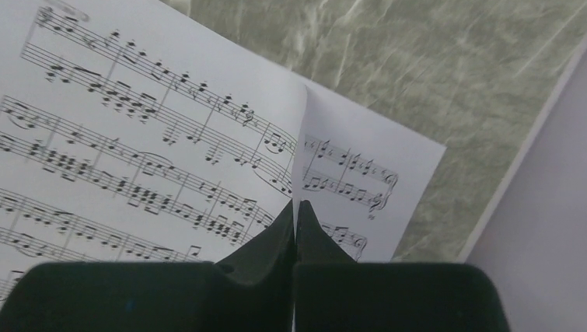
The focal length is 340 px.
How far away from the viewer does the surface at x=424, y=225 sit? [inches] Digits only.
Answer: 7.8
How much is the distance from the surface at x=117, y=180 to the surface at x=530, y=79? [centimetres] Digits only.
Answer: 23.2
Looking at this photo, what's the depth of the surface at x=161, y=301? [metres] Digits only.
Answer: 0.032
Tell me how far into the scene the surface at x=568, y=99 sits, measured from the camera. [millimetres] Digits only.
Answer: 214
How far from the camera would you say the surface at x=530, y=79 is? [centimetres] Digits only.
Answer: 18.9
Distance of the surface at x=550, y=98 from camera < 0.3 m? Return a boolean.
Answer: true
